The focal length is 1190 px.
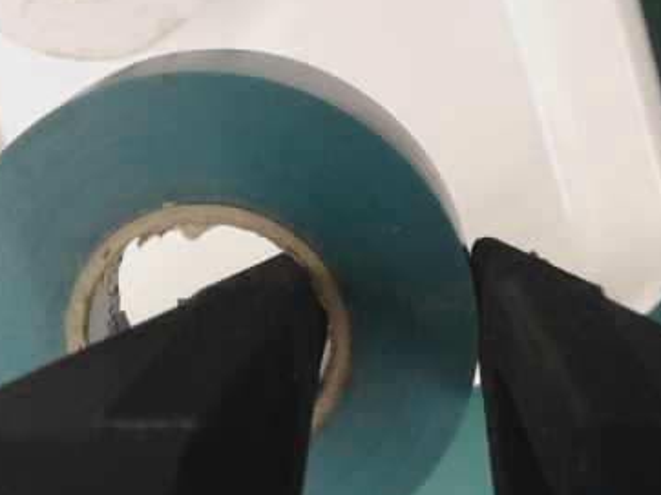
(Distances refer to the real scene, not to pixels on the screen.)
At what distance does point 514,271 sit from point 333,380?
0.100 feet

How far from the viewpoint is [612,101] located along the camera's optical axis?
1.161 ft

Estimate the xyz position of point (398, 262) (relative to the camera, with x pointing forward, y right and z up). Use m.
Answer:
(0.147, 0.009, -0.002)

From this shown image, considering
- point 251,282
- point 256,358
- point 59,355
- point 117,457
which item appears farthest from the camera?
point 59,355

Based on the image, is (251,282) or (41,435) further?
(251,282)

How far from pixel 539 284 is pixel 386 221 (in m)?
0.024

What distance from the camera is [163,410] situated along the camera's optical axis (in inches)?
3.80

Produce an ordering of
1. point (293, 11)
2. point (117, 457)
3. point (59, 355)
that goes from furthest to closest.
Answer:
point (293, 11) > point (59, 355) > point (117, 457)

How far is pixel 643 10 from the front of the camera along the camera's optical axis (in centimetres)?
38.1

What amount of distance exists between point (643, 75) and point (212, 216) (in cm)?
22.4

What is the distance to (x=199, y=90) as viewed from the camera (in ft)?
0.473

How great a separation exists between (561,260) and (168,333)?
11.39 inches

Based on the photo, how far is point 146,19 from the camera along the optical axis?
334mm

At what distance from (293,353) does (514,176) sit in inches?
10.13

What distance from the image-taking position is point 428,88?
37.2cm

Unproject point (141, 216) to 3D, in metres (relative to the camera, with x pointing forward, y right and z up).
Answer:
(0.150, -0.024, 0.004)

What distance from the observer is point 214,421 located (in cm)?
10.0

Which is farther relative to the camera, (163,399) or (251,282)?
(251,282)

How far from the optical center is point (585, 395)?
0.096 meters

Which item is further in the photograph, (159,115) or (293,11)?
(293,11)

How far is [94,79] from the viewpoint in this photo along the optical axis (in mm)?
353

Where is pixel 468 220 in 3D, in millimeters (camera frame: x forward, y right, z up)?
(384, 45, 9)

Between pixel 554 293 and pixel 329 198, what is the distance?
0.033 metres
